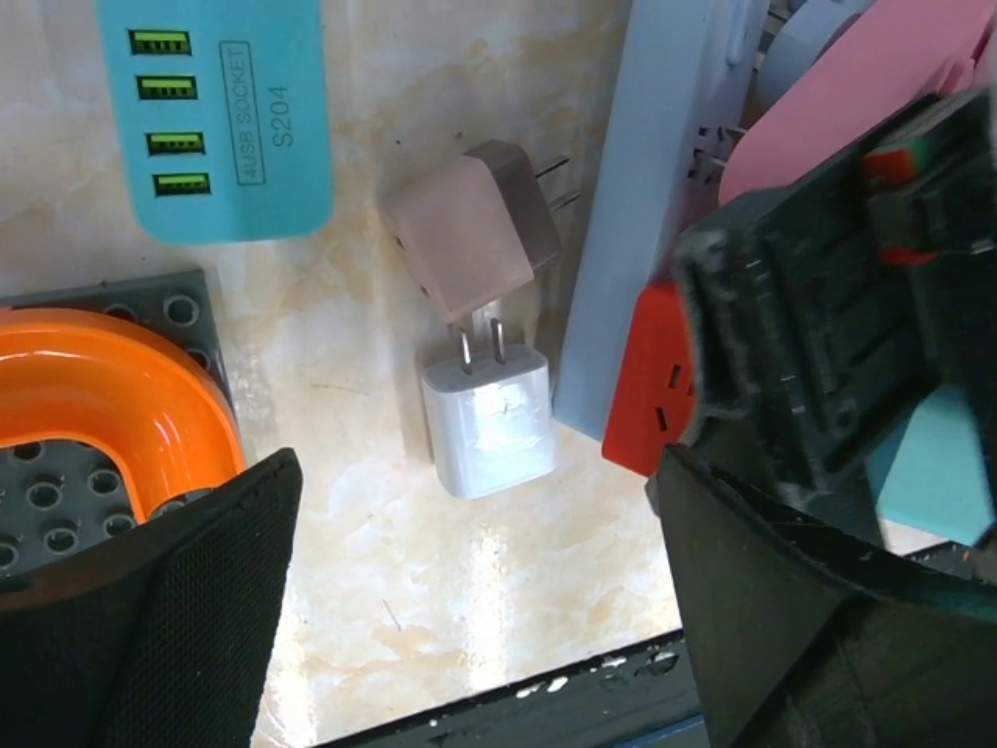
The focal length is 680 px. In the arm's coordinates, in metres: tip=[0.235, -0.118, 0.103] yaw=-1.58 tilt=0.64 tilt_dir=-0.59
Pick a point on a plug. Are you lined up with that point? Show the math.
Plug: at (483, 390)
Where the gripper would land if lowered straight down: (380, 345)
Error right in the image ≈ 0.027 m
Error up in the image ≈ -0.011 m
Image right, in the arm's axes = (cos(yaw), sin(yaw)) = (cos(-1.58), sin(-1.58)) = (-0.009, -1.000)
Image up, in the arm's axes = (-sin(yaw), cos(yaw)) = (1.000, -0.009)
Move = error right × image right + error up × image up = 0.027 × (-0.009, -1.000) + (-0.011) × (1.000, -0.009) = (-0.011, -0.027) m
Target = tip + move = (0.235, -0.118) + (-0.011, -0.027) = (0.224, -0.145) m
Distance to move = √((-0.011)² + (-0.027)²) = 0.029 m
Lined up (within 0.02 m)? 0.029 ≥ 0.02, so no
